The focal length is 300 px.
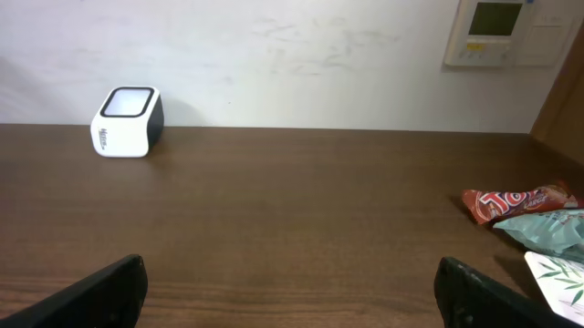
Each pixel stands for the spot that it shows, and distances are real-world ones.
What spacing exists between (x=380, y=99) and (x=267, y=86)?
23.6 cm

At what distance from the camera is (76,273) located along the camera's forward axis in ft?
0.951

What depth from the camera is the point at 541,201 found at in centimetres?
38.1

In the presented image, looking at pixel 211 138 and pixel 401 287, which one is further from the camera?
pixel 211 138

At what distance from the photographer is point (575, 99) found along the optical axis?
565 millimetres

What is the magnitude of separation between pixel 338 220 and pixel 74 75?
0.572 metres

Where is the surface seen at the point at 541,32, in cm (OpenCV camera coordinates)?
(47.4, -24.6, 55.2)

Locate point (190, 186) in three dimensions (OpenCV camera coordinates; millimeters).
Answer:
(-144, 34, 430)

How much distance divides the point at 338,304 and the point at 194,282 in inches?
5.47

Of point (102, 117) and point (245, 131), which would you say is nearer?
point (102, 117)

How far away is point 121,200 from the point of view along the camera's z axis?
1.294 feet

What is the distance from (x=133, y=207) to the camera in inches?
15.11

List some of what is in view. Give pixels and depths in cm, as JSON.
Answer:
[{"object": "wall panel", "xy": [506, 33], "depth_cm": 55.0}, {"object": "green packet", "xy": [547, 226], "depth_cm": 30.1}, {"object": "white leaf-print packet", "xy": [557, 279], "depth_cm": 27.5}, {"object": "red candy bar", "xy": [518, 202], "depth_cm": 37.3}]

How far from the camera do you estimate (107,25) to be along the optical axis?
53.1 centimetres

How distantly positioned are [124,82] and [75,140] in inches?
5.64

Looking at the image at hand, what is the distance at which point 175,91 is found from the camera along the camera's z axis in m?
0.595

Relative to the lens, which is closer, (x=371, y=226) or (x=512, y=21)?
(x=371, y=226)

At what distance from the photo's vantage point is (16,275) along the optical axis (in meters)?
0.287
